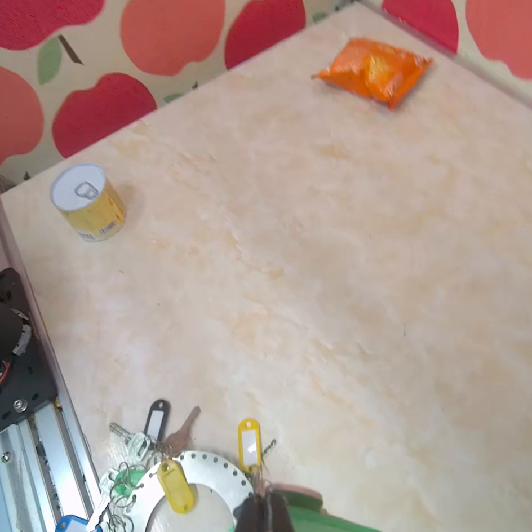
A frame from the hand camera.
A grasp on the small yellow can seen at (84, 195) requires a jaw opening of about 68 mm.
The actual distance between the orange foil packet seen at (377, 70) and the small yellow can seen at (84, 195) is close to 434 mm.
